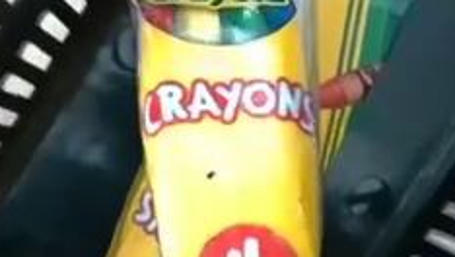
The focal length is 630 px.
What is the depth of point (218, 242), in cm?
9.4
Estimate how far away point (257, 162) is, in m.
0.097
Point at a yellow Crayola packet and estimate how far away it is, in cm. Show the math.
Pixel: (222, 6)
Endpoints: (157, 241), (320, 230)
Size in the image = sqrt((320 - 157)**2 + (241 - 230)**2) = 163 px
True size ~ 2.5 cm
Depth = focal length * true size / size in the image = 630 * 2.5 / 163 = 9.7 cm
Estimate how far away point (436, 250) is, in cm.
13.5
